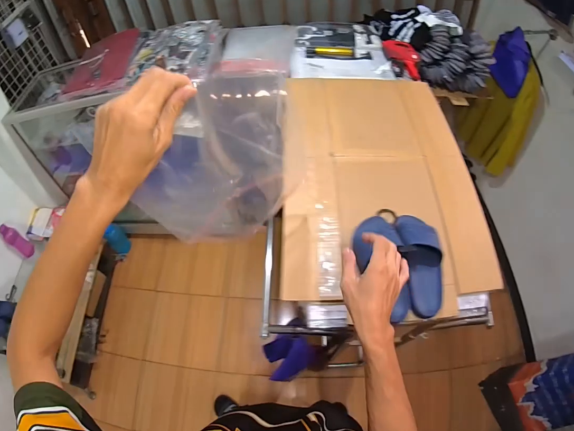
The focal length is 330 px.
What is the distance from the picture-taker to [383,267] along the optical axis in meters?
0.445

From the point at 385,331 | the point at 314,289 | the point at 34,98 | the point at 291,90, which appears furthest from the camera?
the point at 34,98

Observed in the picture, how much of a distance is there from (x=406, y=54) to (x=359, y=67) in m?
0.195

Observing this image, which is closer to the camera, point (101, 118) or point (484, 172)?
point (101, 118)

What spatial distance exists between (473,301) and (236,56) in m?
1.183

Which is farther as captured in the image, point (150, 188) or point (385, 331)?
point (150, 188)

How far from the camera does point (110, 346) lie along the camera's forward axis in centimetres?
144.1

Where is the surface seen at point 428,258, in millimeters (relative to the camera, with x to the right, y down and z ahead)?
(286, 84, 605)

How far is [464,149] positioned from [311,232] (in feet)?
4.875

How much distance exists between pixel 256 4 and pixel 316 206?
177.5 cm

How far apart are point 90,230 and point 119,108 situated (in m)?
0.126

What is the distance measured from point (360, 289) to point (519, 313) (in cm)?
159.9

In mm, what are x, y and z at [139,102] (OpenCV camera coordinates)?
(-125, -98, 247)

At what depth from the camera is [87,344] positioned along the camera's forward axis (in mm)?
1301

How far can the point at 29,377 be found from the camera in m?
0.245

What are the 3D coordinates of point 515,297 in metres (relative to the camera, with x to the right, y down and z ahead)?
(1.295, 0.450, 1.445)

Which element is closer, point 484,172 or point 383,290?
point 383,290

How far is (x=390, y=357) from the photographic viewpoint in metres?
0.410

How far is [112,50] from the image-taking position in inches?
38.00

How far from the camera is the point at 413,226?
65.2 cm

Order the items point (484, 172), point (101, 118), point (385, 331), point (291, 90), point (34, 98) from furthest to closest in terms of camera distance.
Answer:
point (484, 172) > point (34, 98) > point (291, 90) > point (385, 331) > point (101, 118)

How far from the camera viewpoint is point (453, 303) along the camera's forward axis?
0.600 metres

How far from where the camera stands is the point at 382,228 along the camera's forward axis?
25.72 inches
